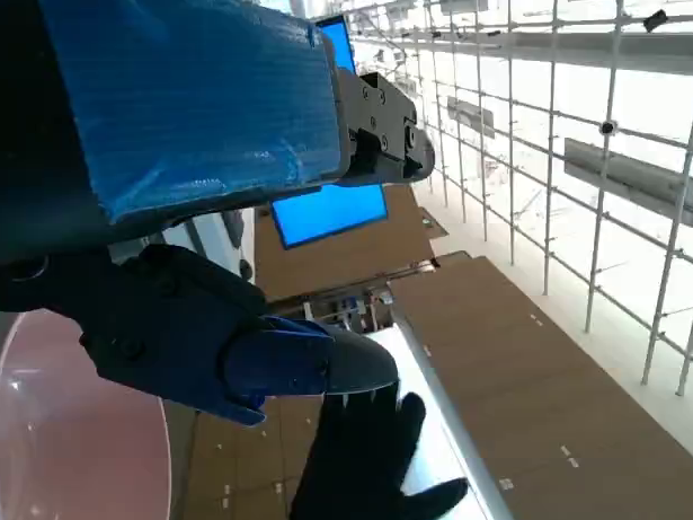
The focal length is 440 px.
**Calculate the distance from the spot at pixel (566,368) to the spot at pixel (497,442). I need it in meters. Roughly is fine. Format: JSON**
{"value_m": 0.6}

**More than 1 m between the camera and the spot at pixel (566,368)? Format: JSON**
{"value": true}

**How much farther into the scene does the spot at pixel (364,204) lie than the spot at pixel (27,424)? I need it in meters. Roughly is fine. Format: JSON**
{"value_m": 1.1}

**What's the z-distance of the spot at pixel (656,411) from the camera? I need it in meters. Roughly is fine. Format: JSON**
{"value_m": 2.5}

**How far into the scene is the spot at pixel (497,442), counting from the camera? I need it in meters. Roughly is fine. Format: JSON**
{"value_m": 2.2}

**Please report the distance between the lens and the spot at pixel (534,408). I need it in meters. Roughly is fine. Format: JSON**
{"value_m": 2.3}

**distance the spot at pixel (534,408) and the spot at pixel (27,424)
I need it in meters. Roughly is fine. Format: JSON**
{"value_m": 2.5}

